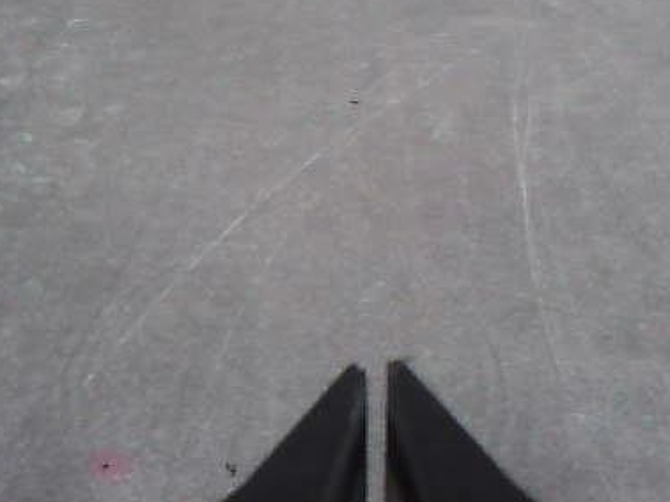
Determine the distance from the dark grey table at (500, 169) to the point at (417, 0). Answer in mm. 238 millimeters.
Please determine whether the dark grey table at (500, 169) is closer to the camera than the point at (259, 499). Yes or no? No.
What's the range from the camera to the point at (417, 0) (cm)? 58.8 centimeters.
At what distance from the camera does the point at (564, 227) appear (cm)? 36.6 centimeters.
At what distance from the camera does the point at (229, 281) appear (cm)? 32.0 centimeters.
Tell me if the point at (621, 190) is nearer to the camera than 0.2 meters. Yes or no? No.
